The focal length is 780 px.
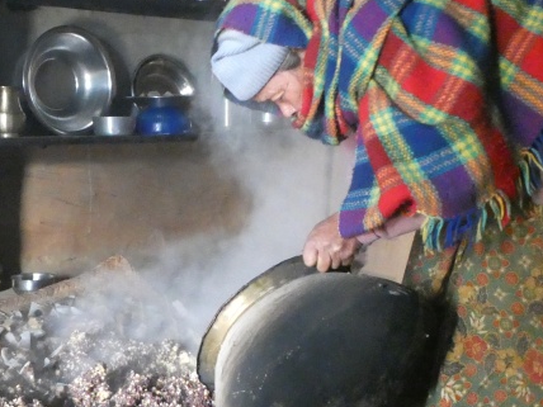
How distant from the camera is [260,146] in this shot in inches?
148

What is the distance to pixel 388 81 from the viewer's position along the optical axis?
1457 millimetres

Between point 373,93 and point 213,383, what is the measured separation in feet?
2.44

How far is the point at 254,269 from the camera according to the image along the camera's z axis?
11.1 ft

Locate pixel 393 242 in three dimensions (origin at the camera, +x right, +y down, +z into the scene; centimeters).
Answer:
(50, 17, 338)

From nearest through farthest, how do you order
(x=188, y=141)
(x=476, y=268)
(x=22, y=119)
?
(x=476, y=268), (x=22, y=119), (x=188, y=141)

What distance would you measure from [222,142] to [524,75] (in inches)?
89.6

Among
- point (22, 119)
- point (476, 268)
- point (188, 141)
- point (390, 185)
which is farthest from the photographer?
point (188, 141)

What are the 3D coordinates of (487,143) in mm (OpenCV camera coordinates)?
(363, -98, 1429)

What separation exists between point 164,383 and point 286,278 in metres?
0.52

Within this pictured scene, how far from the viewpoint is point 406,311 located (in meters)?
1.63

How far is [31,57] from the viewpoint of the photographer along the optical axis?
3021 mm

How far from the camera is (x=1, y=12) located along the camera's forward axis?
3006mm

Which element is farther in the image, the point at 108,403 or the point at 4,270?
the point at 4,270

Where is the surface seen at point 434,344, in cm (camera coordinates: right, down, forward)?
(37, 33, 188)

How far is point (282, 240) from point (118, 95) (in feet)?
3.61

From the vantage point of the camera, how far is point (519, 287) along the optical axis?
5.55 ft

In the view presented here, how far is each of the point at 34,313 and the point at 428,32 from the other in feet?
4.89

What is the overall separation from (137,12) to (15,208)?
975mm

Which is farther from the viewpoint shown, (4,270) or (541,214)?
(4,270)

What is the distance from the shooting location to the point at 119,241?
3407mm

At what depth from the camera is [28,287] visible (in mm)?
2888

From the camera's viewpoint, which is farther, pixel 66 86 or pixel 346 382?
pixel 66 86
